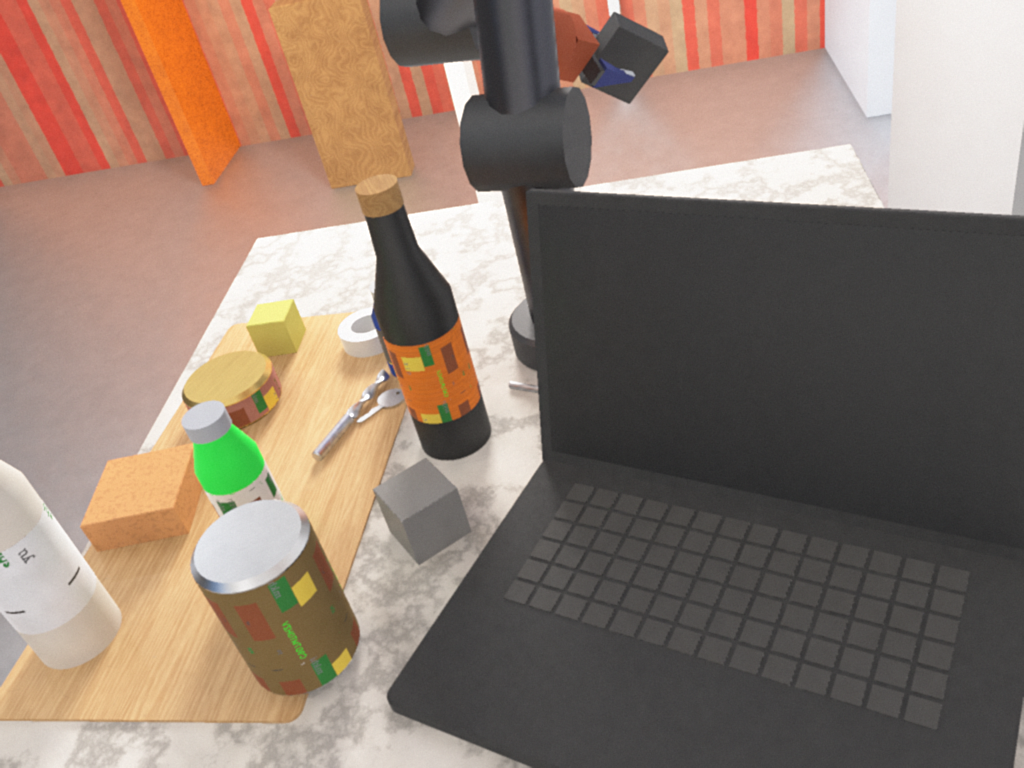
- distance from camera to the spot at column 539, row 333: 67.1 centimetres
- the key at column 385, row 402 depth estimate: 82.3 centimetres
- further back: the spot at column 29, row 135 or the can at column 277, row 596: The spot at column 29, row 135
- farther from camera (the spot at column 122, row 448 vs the spot at column 63, row 585): The spot at column 122, row 448
- extra depth of the spot at column 437, row 442 over the spot at column 633, row 539: 11.1 centimetres
- sensor-to-spot at column 528, row 673 distance: 56.4 centimetres
- spatial distance the key at column 385, row 402 to the spot at column 528, row 673: 32.7 centimetres
